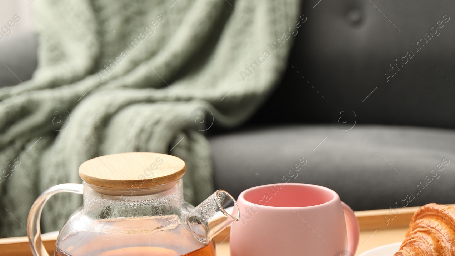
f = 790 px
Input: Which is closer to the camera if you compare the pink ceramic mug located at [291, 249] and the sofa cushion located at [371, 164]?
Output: The pink ceramic mug.
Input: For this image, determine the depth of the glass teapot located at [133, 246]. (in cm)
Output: 67.9 cm.
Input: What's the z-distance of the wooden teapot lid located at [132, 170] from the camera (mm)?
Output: 671 mm.
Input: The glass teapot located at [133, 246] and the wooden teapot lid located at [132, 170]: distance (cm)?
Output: 6.6 cm.
